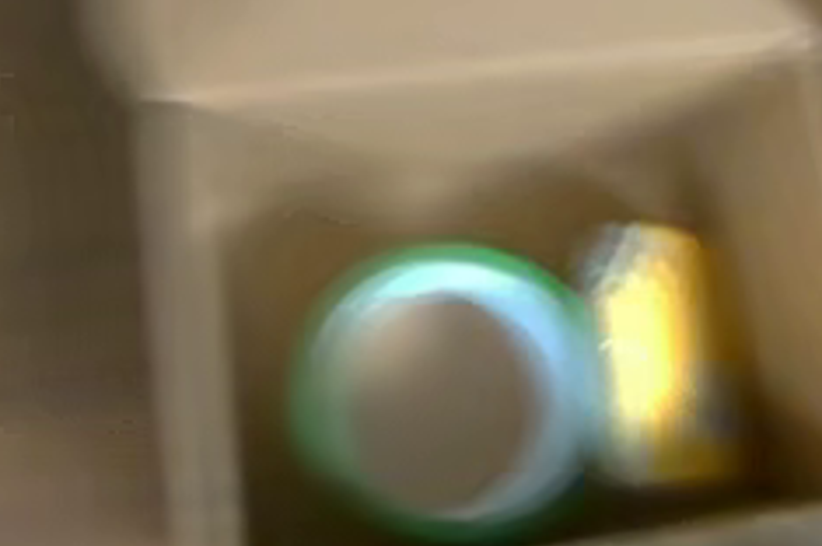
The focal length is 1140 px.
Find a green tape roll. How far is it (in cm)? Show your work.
Location: (428, 274)
Edges: (445, 246), (445, 544)
Span in pixels = 544 - 246 = 298 px
Real span: about 10.1 cm
Distance from the camera = focal length * real span / span in pixels = 1140 * 10.1 / 298 = 38.6 cm
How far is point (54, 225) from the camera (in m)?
0.39
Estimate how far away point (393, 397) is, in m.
0.38
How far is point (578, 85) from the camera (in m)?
0.34
